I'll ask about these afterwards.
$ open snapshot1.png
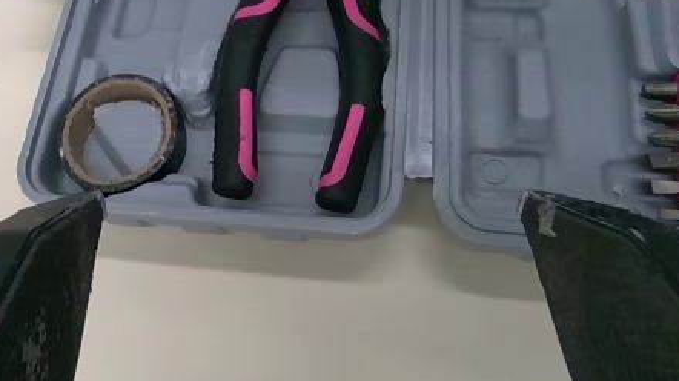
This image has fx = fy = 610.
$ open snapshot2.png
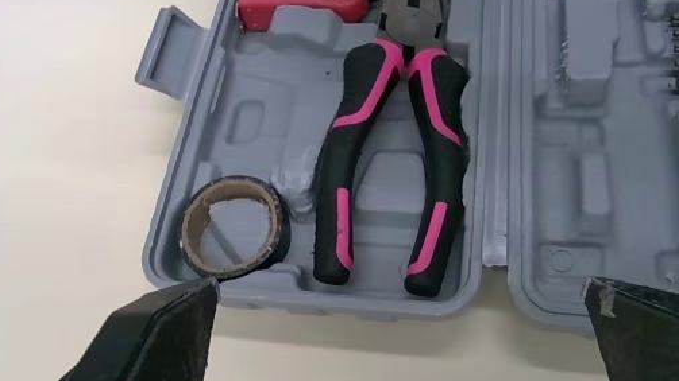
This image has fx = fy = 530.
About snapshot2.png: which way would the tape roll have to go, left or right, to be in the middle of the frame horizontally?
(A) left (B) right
(B) right

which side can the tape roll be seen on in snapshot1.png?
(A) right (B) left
(B) left

